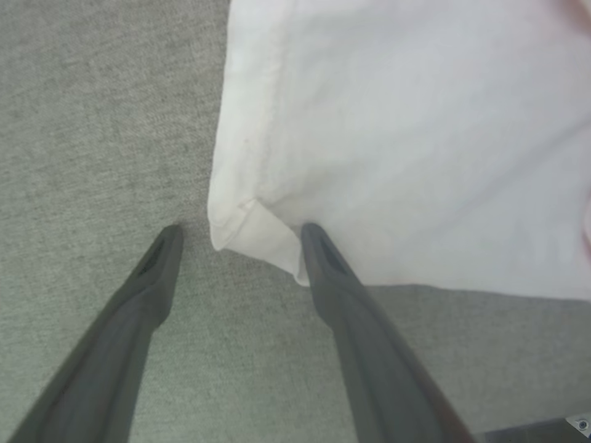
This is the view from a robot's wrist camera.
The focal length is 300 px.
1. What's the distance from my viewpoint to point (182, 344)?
In this image, the depth of point (182, 344) is roughly 4.5 in.
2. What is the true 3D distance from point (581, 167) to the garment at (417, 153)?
The distance from point (581, 167) to the garment at (417, 153) is 2.1 in.
